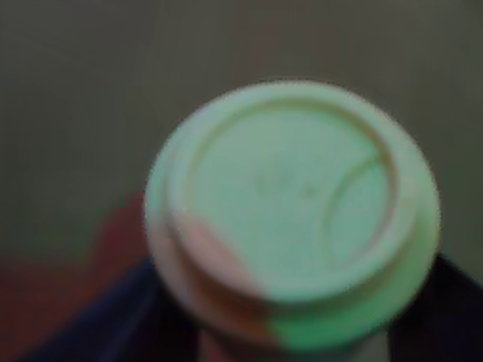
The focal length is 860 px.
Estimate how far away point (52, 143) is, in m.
0.220
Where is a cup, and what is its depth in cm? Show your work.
Location: (293, 199)
Endpoints: (192, 114), (390, 318)
Size in the image = sqrt((390 - 192)^2 + (318 - 114)^2) = 284 px
Actual size: about 3.1 cm
Depth = focal length * actual size / size in the image = 860 * 3.1 / 284 = 9.4 cm
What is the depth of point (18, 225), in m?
0.209
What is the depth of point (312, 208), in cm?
9.0
